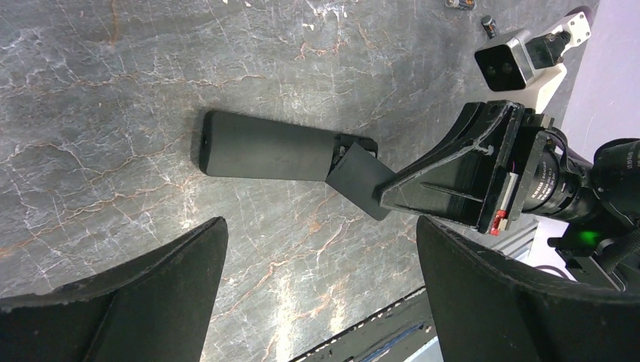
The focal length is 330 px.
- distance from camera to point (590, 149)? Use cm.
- about 63.2 cm
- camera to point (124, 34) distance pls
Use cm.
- about 15.3 cm
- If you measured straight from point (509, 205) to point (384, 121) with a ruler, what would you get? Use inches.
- about 4.8 in
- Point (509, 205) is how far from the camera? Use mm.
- about 239 mm
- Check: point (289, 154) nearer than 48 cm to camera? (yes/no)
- yes
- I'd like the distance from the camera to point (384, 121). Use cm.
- about 29.1 cm
